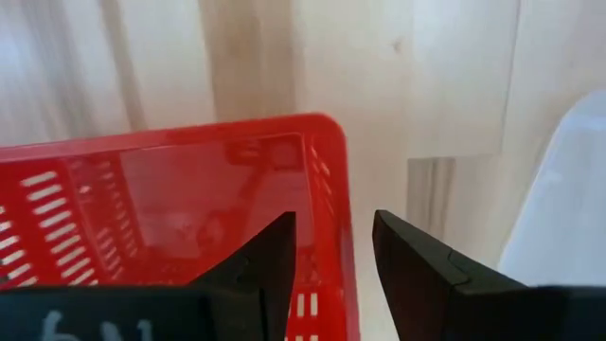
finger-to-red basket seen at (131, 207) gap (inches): 4.5
